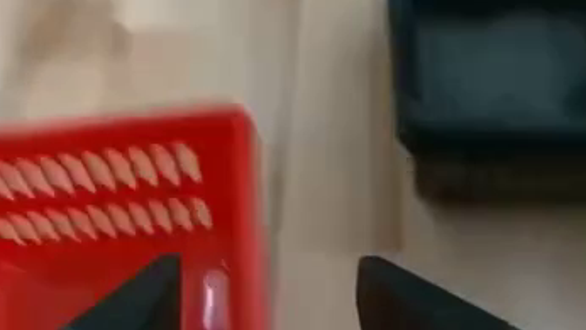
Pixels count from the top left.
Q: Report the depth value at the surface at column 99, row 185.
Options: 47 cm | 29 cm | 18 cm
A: 18 cm
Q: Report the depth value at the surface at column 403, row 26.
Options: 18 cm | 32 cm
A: 18 cm
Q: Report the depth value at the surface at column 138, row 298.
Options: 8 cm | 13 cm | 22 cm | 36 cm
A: 8 cm
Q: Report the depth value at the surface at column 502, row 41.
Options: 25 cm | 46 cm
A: 25 cm
